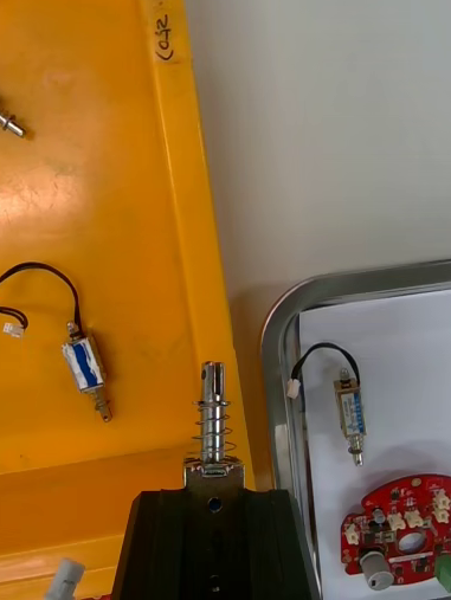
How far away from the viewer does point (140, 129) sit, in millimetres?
Close to 243 millimetres.
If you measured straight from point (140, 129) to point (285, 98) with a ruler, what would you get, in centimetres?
Best guess: 8.1 centimetres.
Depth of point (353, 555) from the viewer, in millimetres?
I'd estimate 296 millimetres.
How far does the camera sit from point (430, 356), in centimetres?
Maybe 28.1 centimetres.
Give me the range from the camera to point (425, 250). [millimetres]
The depth is 271 millimetres.
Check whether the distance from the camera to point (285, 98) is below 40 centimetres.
yes
